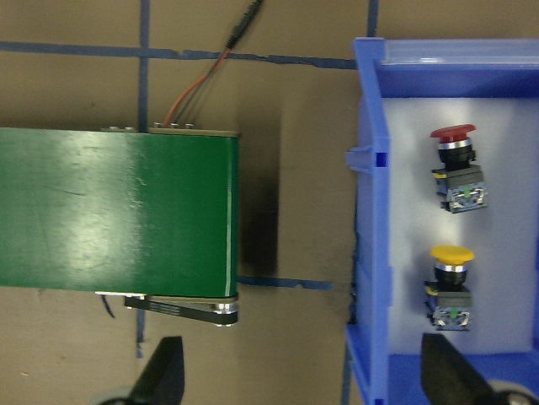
Q: how far are the fingertips from the yellow button near (450, 255)? Answer: 11.5 in
